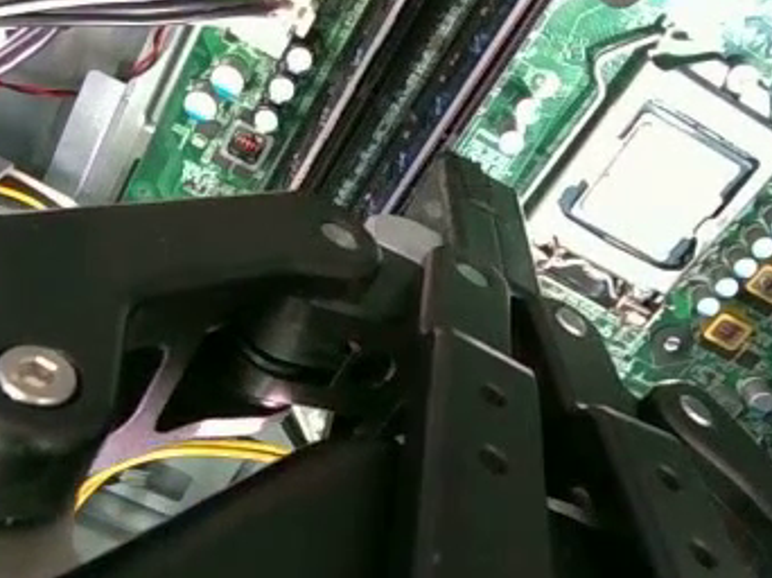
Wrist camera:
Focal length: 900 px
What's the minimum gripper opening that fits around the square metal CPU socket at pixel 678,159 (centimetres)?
Approx. 5.5 cm.

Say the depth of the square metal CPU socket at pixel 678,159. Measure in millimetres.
Approx. 225 mm.

